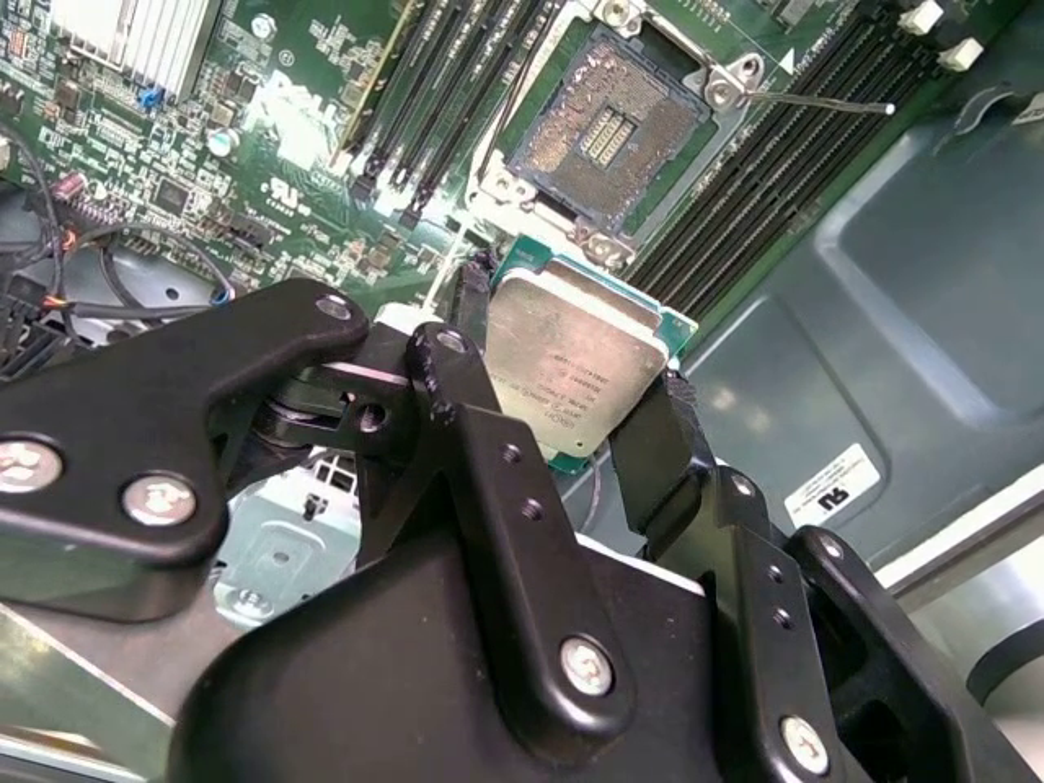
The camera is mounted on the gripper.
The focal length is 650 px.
gripper opening for the motherboard socket (meters):
0.057
the cpu z-depth (meters):
0.152
camera range to the motherboard socket (meters):
0.235
